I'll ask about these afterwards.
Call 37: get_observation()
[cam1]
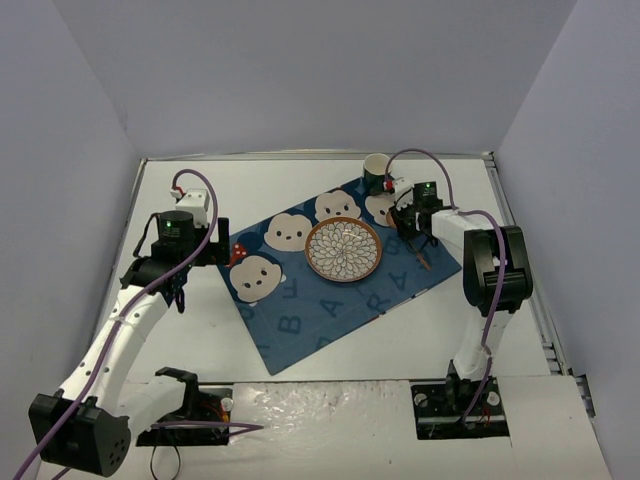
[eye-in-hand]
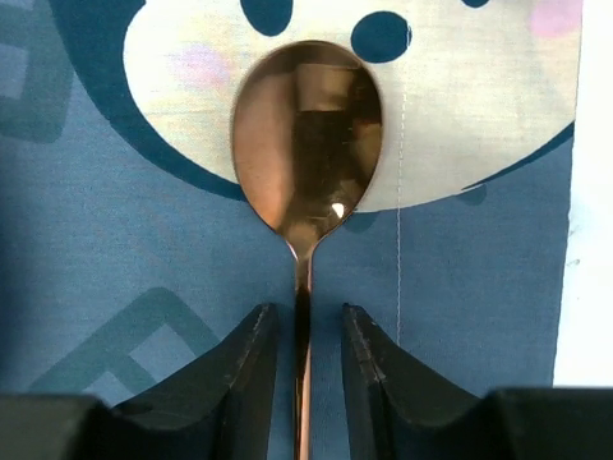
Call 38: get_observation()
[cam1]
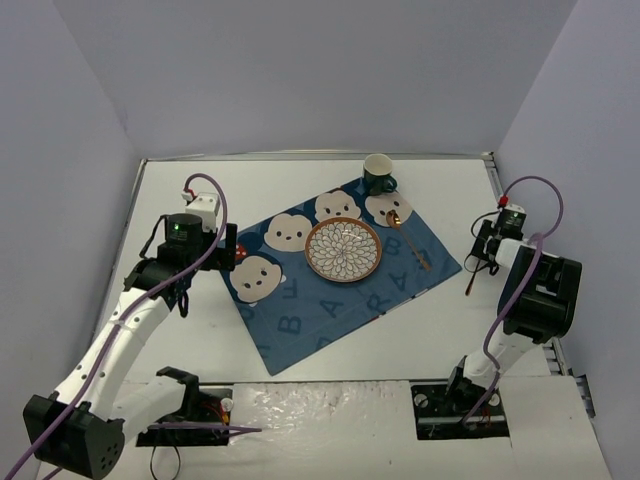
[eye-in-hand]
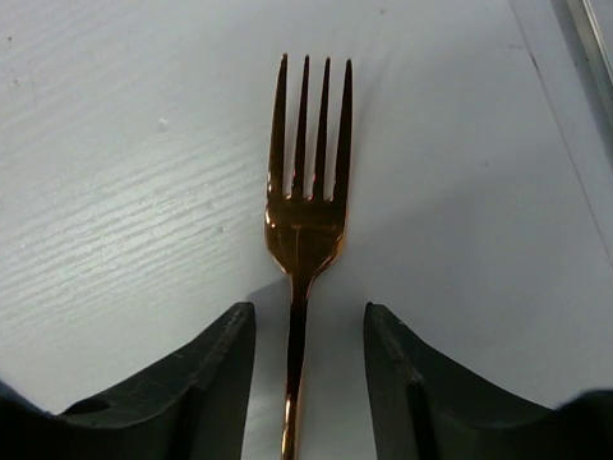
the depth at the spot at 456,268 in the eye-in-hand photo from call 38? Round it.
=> 15 cm from the camera.
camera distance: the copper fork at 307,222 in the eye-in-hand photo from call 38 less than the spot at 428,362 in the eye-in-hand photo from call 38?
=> No.
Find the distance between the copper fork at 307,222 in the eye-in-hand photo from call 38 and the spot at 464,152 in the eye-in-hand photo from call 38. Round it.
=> I'd say 5 cm.
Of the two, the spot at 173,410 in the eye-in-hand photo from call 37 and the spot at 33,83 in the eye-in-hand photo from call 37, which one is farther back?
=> The spot at 33,83 in the eye-in-hand photo from call 37, it's more distant.
